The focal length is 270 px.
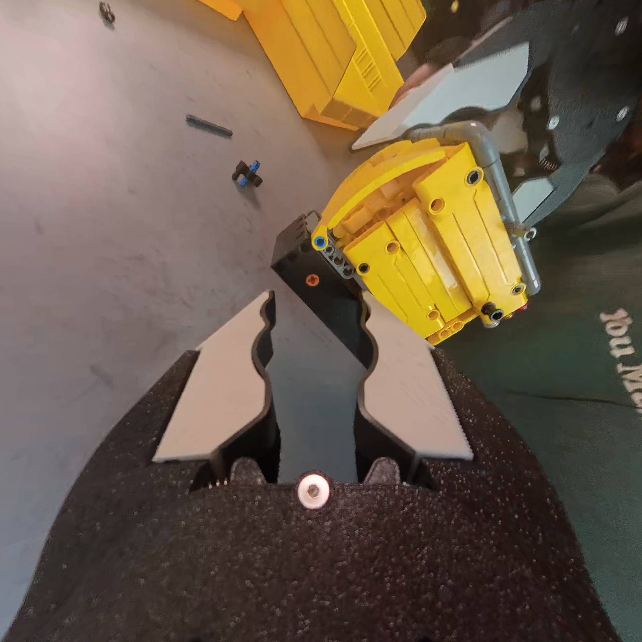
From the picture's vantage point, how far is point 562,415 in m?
0.18

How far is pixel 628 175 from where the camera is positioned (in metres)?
0.19

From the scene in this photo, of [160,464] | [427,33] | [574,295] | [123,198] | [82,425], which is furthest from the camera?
[427,33]

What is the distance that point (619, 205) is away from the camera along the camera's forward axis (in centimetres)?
18.8

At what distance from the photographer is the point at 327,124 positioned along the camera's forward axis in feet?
1.41

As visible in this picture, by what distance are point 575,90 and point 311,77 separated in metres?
0.30

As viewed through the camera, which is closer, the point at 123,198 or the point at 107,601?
the point at 107,601

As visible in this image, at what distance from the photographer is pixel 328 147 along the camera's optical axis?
1.325 feet

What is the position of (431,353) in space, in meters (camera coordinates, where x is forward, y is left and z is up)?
(0.093, -0.038, -0.011)

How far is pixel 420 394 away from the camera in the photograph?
0.254 ft

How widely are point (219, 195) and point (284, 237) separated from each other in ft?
0.37

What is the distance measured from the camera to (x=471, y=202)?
0.12m

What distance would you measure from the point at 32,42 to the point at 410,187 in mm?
237

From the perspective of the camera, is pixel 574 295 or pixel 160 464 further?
pixel 574 295

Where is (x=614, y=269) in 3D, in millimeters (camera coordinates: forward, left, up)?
(197, -215, 38)

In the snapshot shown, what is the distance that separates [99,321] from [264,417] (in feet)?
0.39

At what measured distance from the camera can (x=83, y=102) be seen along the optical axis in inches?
6.62
